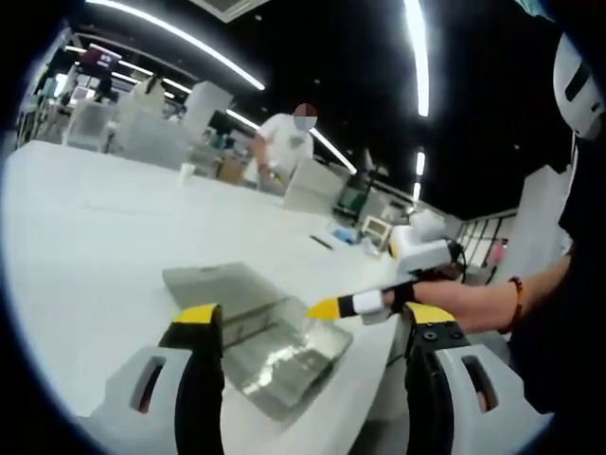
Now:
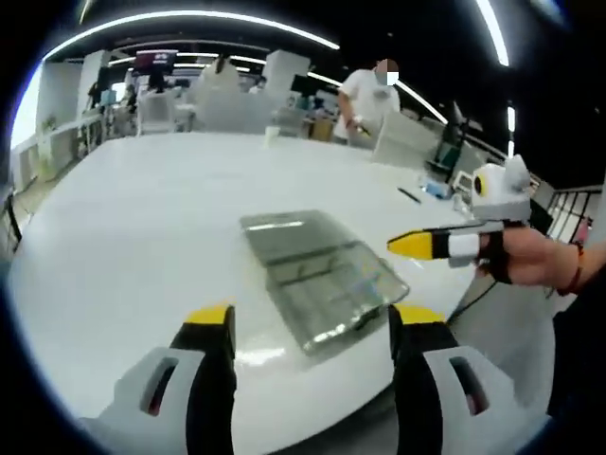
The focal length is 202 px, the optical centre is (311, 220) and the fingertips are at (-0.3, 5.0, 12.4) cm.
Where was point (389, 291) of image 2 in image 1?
[333, 344]
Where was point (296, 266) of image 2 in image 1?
[236, 328]
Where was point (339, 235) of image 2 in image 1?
[268, 291]
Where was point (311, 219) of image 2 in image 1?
[238, 274]
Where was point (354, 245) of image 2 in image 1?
[286, 301]
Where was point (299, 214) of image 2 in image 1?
[224, 268]
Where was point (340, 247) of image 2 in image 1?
[273, 305]
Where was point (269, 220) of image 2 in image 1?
[194, 274]
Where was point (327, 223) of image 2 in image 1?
[253, 278]
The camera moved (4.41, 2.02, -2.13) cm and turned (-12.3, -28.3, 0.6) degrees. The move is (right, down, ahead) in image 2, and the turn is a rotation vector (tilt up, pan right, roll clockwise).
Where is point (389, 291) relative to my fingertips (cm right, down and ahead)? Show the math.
Match in image 1: (333, 344)
Lens distortion: too large to triangulate
Depth ≈ 27.1 cm
Right of the camera ≈ 11.7 cm
Down from the camera ≈ 10.6 cm
From the fingertips = (right, down, depth) - fingertips = (11.7, 10.6, 27.1) - (-0.3, 5.0, 12.4) = (12.0, 5.6, 14.7) cm
Between the fingers? no
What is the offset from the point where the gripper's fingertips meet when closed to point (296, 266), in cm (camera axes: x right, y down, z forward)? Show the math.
Match in image 1: (236, 328)
Lens distortion: too large to triangulate
Depth ≈ 26.8 cm
Right of the camera ≈ -1.9 cm
Down from the camera ≈ 6.3 cm
From the fingertips = (right, down, depth) - fingertips = (-1.9, 6.3, 26.8) - (-0.3, 5.0, 12.4) = (-1.6, 1.3, 14.4) cm
Between the fingers? no
